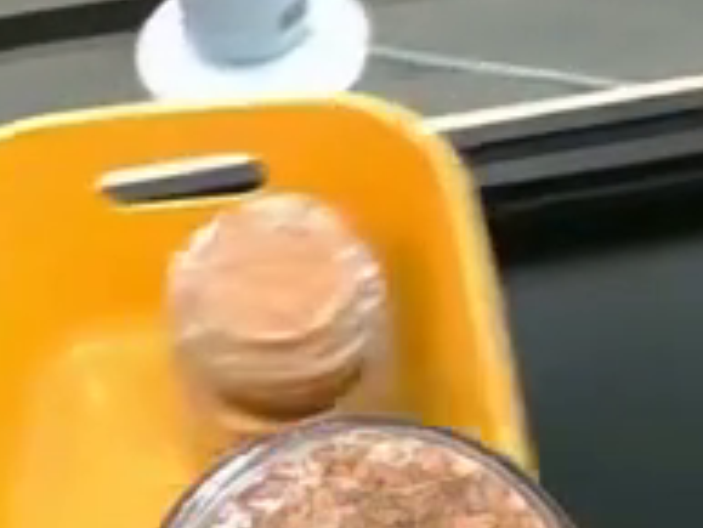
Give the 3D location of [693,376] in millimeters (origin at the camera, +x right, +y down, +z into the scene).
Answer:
(74, 25, 262)

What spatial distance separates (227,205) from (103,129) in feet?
0.10

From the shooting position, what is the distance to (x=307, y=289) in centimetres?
20.6

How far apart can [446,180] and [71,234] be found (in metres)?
0.08

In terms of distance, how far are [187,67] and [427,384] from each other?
133.6cm

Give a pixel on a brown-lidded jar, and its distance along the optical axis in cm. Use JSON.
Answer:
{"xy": [282, 304], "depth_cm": 20.4}

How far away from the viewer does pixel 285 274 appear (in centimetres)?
20.7

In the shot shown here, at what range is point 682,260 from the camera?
281mm

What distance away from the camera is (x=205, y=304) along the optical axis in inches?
8.08

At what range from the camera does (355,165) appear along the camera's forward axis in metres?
0.23

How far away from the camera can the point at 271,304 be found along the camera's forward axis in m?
0.20

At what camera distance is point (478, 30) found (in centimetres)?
157.9

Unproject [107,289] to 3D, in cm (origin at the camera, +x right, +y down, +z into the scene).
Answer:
(-5.3, 0.6, 25.3)

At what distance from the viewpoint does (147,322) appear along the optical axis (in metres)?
0.26
